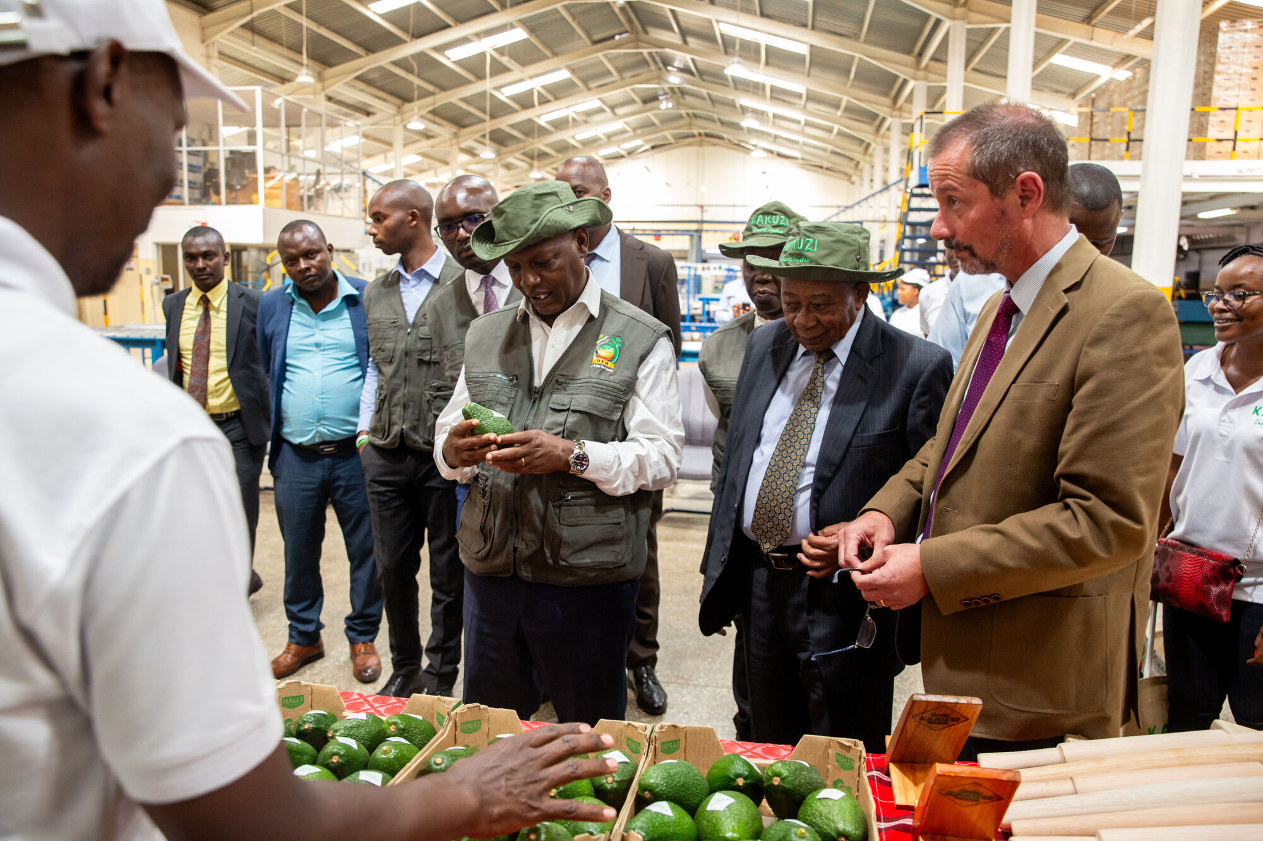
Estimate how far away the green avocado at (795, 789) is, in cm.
134.5
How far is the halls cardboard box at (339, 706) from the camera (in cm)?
165.6
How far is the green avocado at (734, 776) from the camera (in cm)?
137.5
